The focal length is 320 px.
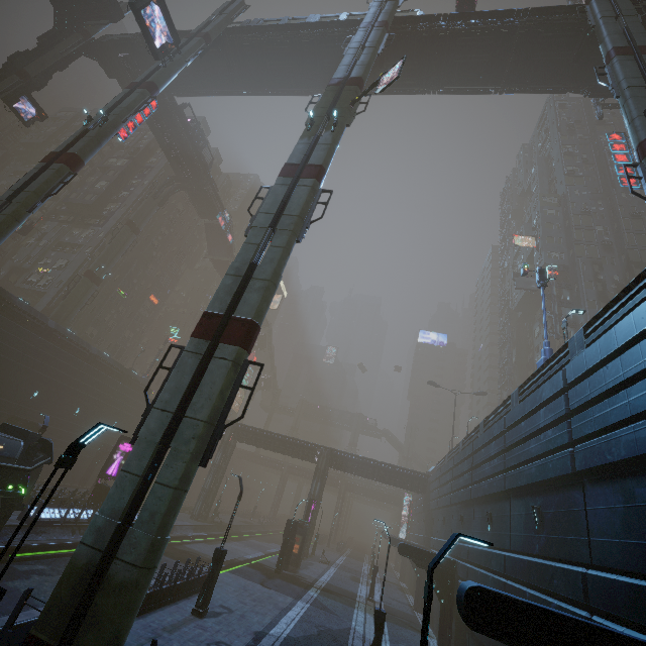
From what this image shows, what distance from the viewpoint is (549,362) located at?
13.7 meters

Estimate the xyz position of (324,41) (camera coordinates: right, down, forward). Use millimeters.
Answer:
(139, -25797, 29641)

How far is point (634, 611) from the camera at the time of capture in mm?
6789

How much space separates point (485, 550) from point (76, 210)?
213 feet

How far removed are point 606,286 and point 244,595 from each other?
49.2m

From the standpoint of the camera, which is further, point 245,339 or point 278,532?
point 278,532

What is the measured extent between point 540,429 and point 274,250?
41.1 feet

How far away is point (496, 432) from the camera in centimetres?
1734

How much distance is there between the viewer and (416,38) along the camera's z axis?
27.7m

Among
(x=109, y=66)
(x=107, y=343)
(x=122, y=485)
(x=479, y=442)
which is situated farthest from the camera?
(x=107, y=343)

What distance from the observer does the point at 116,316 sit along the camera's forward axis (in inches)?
2042

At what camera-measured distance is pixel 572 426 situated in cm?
1023

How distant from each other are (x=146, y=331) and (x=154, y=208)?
22743 millimetres

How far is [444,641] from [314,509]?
1991cm

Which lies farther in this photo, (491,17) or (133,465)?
(491,17)

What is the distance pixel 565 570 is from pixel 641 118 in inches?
730

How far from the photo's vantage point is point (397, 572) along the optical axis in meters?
52.5

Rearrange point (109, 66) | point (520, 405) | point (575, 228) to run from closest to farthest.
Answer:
1. point (520, 405)
2. point (109, 66)
3. point (575, 228)

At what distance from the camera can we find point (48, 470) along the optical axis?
113ft

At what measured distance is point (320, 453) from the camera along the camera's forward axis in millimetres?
41719

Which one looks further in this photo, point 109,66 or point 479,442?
point 109,66

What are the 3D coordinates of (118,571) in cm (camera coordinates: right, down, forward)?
(-495, 603, 782)

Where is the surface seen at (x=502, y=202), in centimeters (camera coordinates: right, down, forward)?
(4337, -2920, 7819)
